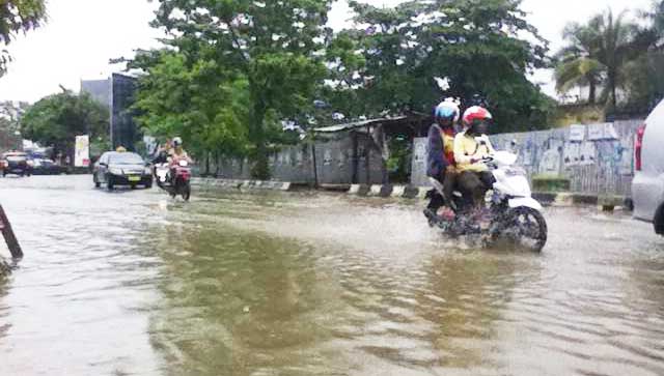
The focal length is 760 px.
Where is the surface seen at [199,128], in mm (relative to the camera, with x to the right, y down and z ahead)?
(-6462, -2889, 37188)

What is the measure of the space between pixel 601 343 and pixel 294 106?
28.9m

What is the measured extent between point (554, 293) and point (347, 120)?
1238 inches

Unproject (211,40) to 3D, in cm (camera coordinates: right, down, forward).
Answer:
(-509, -620, 3206)

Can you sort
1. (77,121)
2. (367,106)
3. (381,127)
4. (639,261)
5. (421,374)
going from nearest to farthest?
(421,374), (639,261), (381,127), (367,106), (77,121)

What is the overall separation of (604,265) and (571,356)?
12.4 feet

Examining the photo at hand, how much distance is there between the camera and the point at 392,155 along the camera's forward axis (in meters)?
32.3

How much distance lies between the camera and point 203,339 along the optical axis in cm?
436

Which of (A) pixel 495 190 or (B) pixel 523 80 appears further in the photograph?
(B) pixel 523 80

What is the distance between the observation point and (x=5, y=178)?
42719 millimetres

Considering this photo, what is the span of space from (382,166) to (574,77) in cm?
1398

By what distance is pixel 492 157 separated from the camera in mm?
8938

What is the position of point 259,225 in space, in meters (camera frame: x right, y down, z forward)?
(-1.14, 0.59, 12.02)

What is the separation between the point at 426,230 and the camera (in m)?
11.1

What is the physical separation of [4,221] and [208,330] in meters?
3.81

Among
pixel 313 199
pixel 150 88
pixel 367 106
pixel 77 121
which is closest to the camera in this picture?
pixel 313 199

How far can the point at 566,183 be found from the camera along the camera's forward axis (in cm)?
2002

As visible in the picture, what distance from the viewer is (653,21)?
38250 mm

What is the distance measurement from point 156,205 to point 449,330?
12946mm

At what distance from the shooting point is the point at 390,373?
12.1 ft

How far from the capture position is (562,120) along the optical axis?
3975 centimetres

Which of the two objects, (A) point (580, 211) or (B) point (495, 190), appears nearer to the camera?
(B) point (495, 190)

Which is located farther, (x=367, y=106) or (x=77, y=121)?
(x=77, y=121)
